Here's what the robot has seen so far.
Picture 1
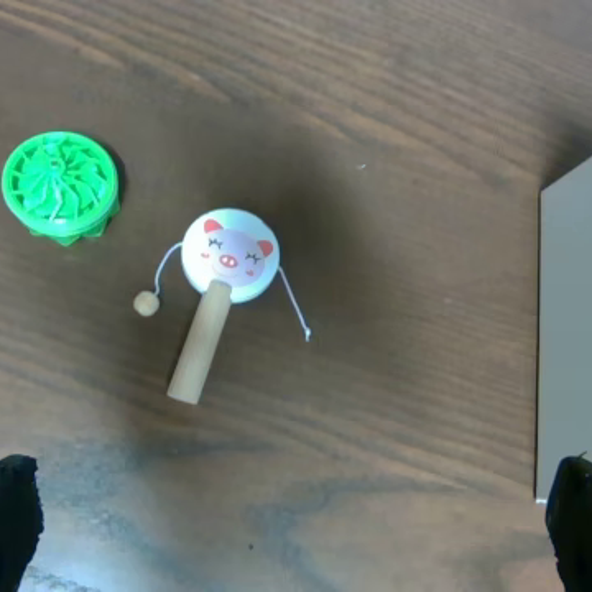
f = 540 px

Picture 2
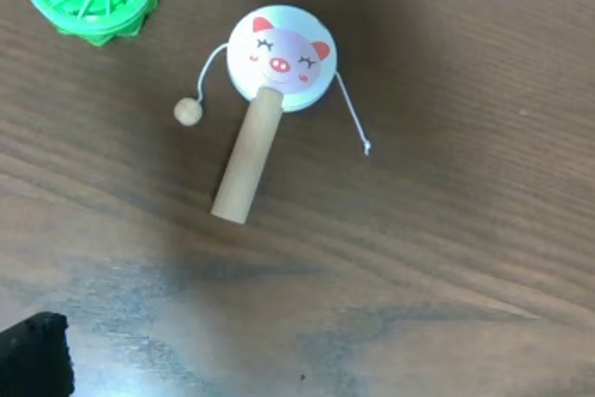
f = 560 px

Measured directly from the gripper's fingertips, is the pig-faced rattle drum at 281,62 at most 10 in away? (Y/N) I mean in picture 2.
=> Y.
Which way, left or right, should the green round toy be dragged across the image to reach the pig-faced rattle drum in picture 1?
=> right
